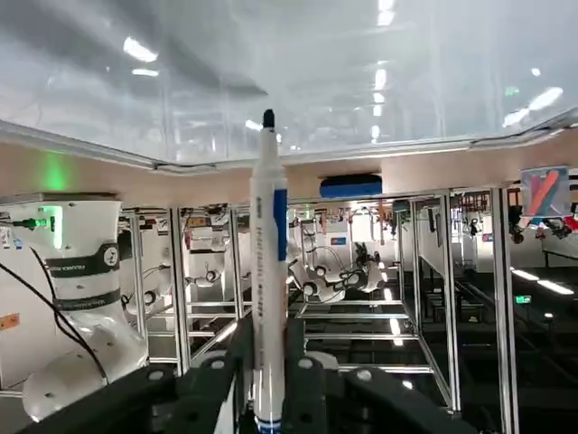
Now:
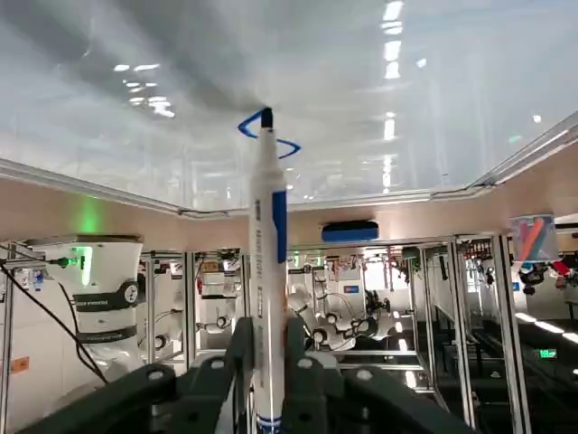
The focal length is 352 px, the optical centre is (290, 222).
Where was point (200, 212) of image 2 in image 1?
[184, 166]
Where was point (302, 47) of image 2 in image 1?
out of view
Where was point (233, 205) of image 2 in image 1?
[220, 157]
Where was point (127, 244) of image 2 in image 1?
[103, 202]
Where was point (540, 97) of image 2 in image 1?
out of view
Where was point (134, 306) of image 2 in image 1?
[115, 270]
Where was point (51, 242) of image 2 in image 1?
[13, 202]
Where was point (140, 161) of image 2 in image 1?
[77, 83]
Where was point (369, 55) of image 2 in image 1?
out of view
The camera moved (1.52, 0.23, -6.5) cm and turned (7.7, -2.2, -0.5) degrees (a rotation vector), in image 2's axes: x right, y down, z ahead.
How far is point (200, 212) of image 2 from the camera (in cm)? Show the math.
Same point in image 1: (184, 166)
Lens distortion: small
Corrected for the turn = (184, 166) rotated by (-7.7, 2.2, 0.5) degrees = (200, 213)
Disparity in y = 213 − 212 = 1 px, too small to triangulate
Depth ≈ 36.2 cm
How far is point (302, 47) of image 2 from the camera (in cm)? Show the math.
Same point in image 1: out of view, so can't triangulate
Depth ≈ 9.2 cm
